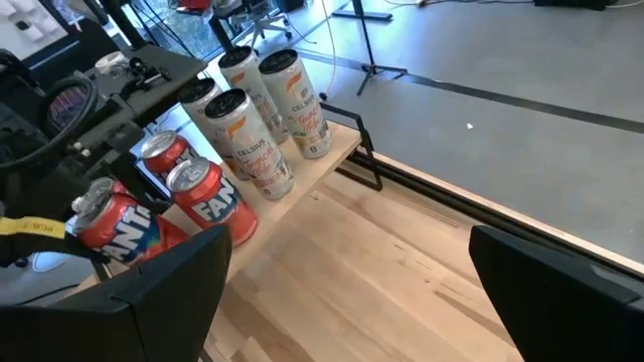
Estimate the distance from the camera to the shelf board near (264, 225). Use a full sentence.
In this image, the depth of the shelf board near (264, 225) is roughly 45.0 centimetres.

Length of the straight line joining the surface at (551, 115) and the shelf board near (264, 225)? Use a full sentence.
Measured point to point, the surface at (551, 115) and the shelf board near (264, 225) are 183.7 centimetres apart.

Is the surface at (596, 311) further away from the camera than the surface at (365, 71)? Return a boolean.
false

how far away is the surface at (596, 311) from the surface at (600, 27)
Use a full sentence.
The distance of the surface at (600, 27) from the surface at (596, 311) is about 276.9 centimetres.

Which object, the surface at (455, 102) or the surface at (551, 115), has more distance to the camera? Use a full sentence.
Measured from the camera, the farther of the surface at (455, 102) and the surface at (551, 115) is the surface at (455, 102).

